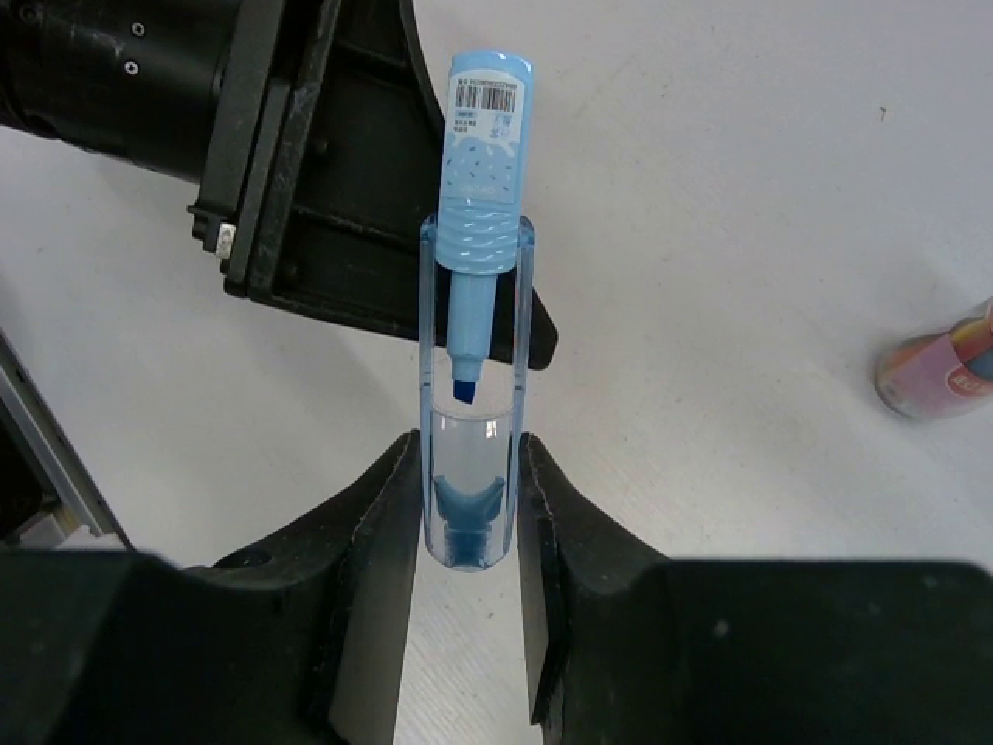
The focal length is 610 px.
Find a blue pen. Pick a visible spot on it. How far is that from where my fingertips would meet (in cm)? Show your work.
Where the fingertips would meet: at (470, 449), depth ≈ 14.9 cm
Blue pen: at (484, 159), depth ≈ 13.0 cm
Ahead = object depth - fingertip depth = 13.0 - 14.9 = -1.9 cm
Right of the fingertips ≈ 0.4 cm
Down from the fingertips ≈ -6.4 cm
Straight-line distance = √(ahead² + right² + down²) = √((-1.9)² + 0.4² + (-6.4)²) = 6.7 cm
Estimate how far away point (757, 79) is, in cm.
40.2
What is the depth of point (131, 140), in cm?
16.4
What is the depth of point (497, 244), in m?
0.13
